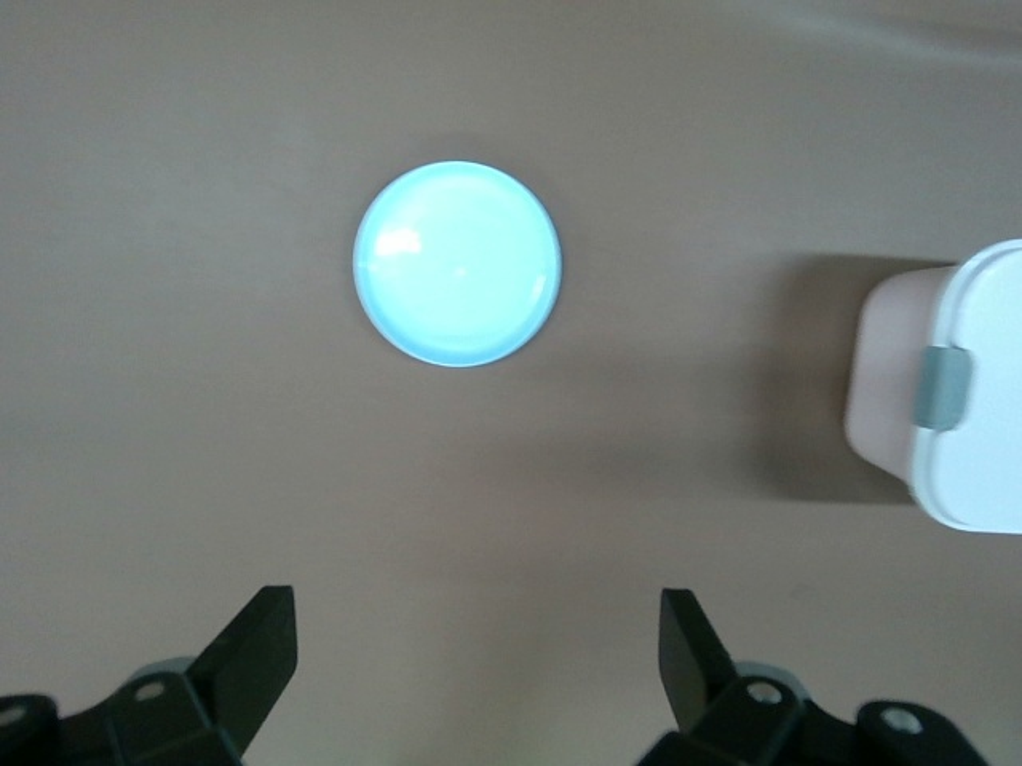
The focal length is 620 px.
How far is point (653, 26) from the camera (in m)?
0.563
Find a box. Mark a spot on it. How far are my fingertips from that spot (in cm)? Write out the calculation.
Where the fingertips would meet: at (477, 623), depth ≈ 16.4 cm
Box: at (955, 393), depth ≈ 48.0 cm
Forward = object depth - fingertip depth = 48.0 - 16.4 = 31.6 cm
Right of the fingertips ≈ 35.4 cm
Down from the fingertips ≈ -5.9 cm
Straight-line distance = sqrt(forward^2 + right^2 + down^2) = sqrt(31.6^2 + 35.4^2 + (-5.9)^2) = 47.8 cm
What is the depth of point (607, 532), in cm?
64.3
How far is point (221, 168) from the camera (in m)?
0.553
